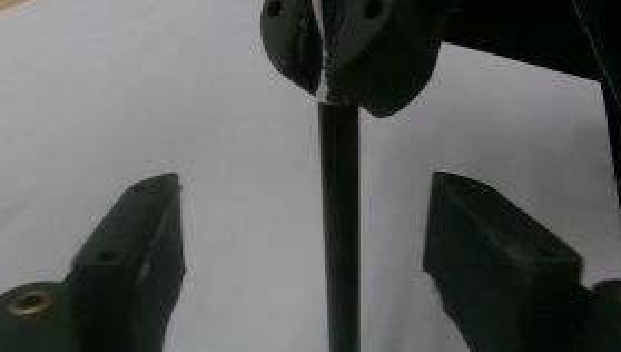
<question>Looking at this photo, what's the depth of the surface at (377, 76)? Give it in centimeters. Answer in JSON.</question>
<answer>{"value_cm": 8.0}</answer>
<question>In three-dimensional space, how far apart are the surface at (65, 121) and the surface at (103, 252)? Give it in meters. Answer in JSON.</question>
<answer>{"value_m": 0.264}</answer>
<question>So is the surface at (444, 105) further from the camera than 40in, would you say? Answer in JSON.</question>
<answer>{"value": false}</answer>
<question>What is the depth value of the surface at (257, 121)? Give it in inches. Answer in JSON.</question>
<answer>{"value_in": 12.9}</answer>
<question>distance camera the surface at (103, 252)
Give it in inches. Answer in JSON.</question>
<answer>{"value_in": 2.6}</answer>
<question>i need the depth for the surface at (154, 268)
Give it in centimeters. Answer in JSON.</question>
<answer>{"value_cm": 7.3}</answer>
